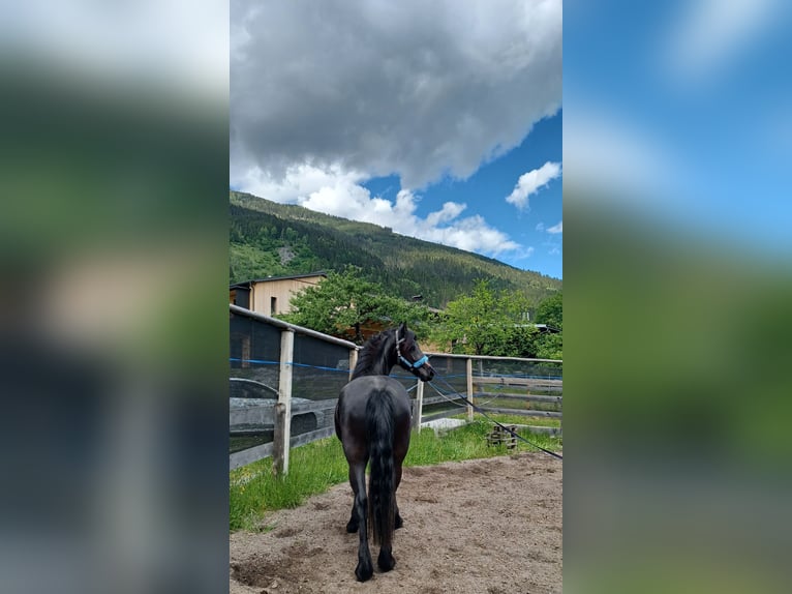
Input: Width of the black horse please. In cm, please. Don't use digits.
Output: Fifty-nine centimetres.
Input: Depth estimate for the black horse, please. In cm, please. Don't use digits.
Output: Four hundred thirty-four centimetres.
